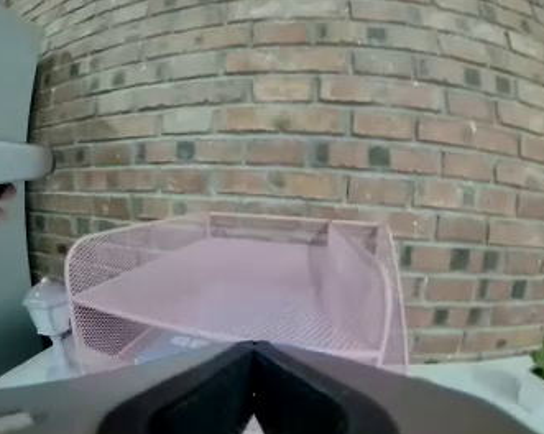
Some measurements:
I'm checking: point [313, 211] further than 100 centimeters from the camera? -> nope
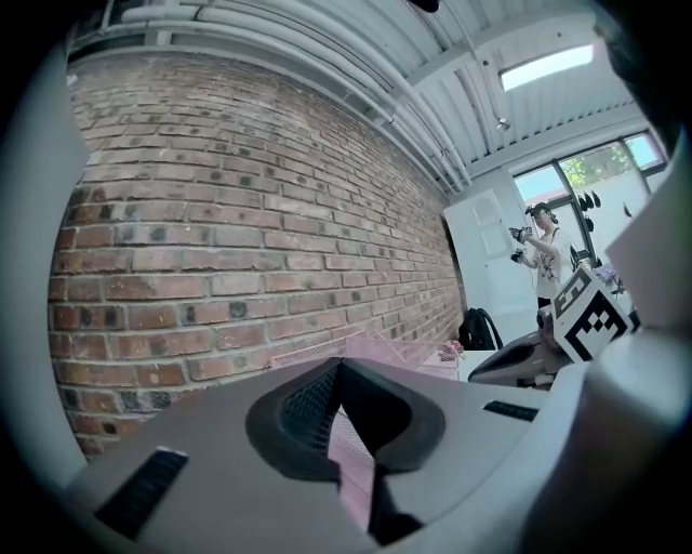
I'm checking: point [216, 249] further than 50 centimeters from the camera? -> nope
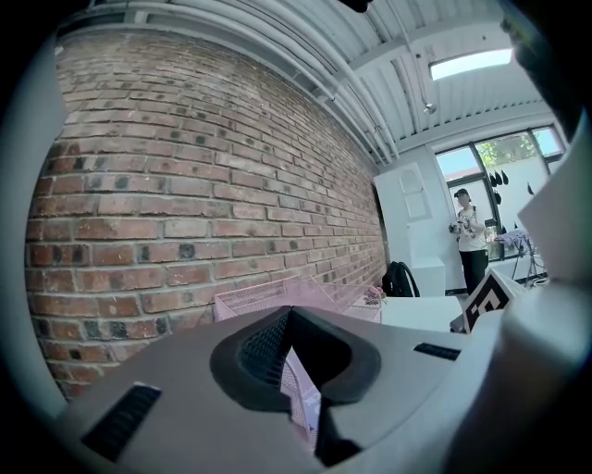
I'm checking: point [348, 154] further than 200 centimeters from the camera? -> nope
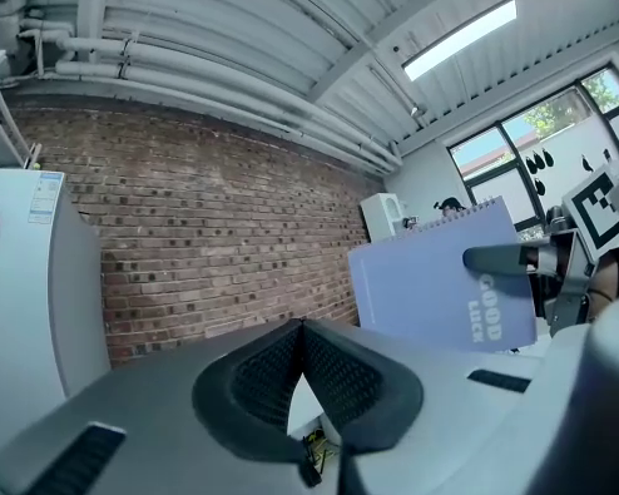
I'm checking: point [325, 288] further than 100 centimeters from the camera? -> yep
